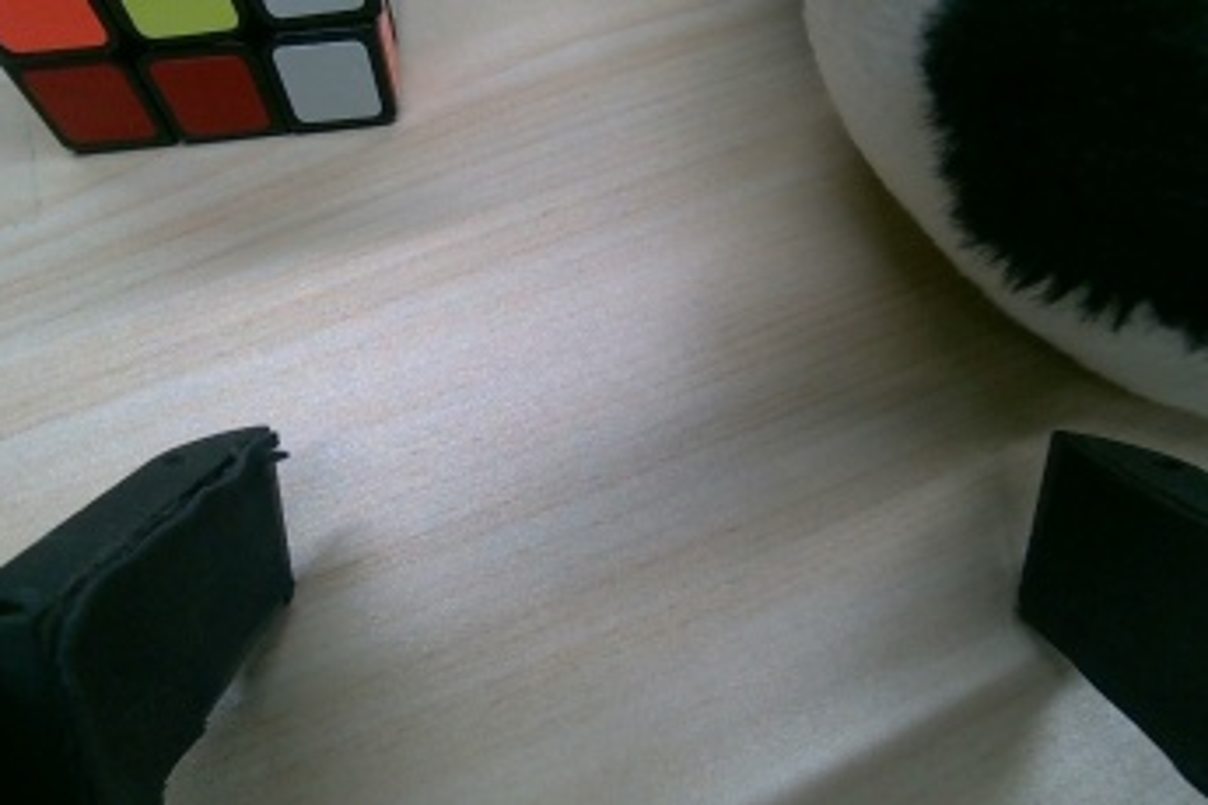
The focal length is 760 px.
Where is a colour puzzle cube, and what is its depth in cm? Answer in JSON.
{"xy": [141, 75], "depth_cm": 11.7}
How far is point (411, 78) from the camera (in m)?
0.137
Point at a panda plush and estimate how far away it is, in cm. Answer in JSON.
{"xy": [1090, 134], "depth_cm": 5.3}
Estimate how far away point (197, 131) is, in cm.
12.7
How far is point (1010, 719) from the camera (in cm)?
9.0
